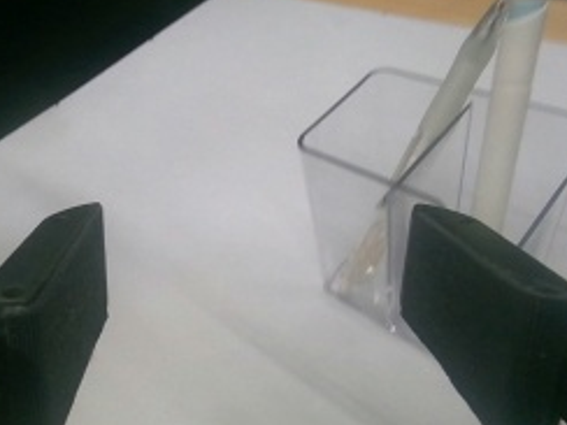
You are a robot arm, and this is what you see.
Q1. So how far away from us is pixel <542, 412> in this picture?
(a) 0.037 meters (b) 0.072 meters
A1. b

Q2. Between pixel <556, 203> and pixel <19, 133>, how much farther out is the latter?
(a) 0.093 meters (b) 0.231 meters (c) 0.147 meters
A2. b

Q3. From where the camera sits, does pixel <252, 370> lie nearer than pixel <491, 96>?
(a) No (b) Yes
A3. a

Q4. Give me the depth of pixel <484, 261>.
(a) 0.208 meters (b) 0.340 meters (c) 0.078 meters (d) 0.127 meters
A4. c

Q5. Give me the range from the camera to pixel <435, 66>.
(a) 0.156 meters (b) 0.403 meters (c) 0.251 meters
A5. b

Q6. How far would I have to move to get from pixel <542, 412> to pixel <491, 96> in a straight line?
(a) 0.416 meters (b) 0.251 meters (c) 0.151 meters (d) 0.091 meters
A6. c

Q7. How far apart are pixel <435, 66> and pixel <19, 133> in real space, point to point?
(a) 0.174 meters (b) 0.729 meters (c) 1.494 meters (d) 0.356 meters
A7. d

